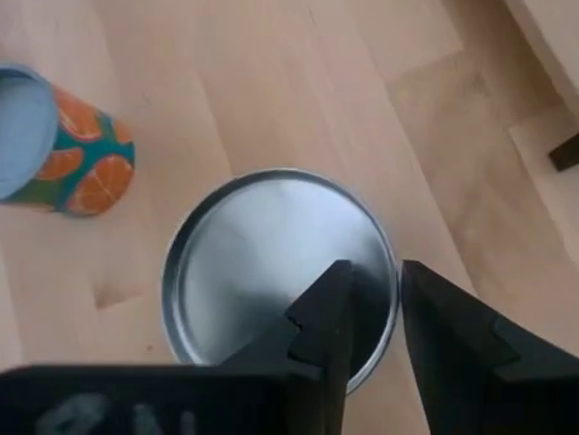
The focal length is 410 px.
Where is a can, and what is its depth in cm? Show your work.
Location: (30, 151)
Edge pixels: (24, 206), (41, 76)
Apparent size = sqrt((41 - 24)^2 + (206 - 76)^2) = 131 px
Physical size ≈ 5.8 cm
Depth = focal length * physical size / apparent size = 410 * 5.8 / 131 = 18.2 cm
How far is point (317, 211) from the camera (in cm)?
12.1
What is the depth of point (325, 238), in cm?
11.8
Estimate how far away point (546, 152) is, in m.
0.203
